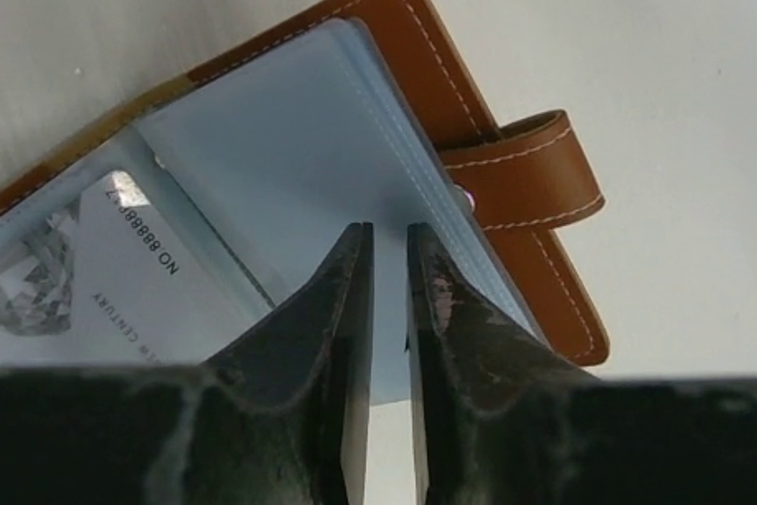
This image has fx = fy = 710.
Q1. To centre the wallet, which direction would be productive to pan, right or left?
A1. left

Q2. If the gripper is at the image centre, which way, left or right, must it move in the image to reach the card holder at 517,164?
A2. right

